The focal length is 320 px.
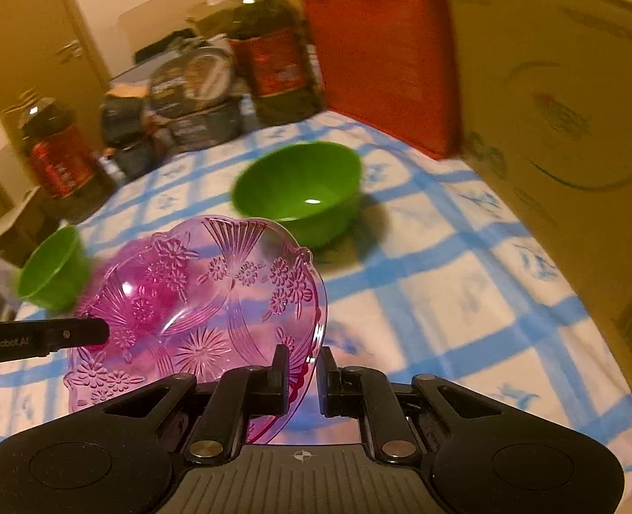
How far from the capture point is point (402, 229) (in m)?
0.366

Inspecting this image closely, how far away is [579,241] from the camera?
0.767 feet

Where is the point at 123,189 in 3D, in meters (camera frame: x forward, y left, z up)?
(0.643, 0.432, 0.159)

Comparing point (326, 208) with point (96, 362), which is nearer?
point (96, 362)

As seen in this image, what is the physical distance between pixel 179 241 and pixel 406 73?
38.3 centimetres

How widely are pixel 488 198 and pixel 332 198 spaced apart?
0.200 m

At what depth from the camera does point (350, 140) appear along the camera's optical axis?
1.751ft

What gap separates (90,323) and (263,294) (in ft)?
0.361

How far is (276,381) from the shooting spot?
0.299ft

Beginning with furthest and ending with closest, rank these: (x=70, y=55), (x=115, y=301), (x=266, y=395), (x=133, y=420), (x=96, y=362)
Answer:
(x=70, y=55)
(x=115, y=301)
(x=96, y=362)
(x=266, y=395)
(x=133, y=420)

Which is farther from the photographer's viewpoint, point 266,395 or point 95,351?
point 95,351

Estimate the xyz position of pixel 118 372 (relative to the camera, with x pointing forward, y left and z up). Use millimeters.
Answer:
(167, 121, -70)

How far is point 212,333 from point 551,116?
1.074 feet

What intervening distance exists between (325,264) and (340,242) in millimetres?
35

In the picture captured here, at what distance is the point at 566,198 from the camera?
239 millimetres

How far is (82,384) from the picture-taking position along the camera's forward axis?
0.148 meters

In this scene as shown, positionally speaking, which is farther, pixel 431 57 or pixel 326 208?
pixel 431 57

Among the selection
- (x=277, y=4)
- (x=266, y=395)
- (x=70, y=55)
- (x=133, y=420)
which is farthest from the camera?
(x=70, y=55)

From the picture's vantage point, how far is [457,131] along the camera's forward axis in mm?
422

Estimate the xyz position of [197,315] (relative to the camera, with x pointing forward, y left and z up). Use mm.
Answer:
(204, 78, -38)

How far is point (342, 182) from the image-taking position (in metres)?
0.383

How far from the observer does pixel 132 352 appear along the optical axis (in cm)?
18.2

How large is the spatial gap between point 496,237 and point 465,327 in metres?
0.120
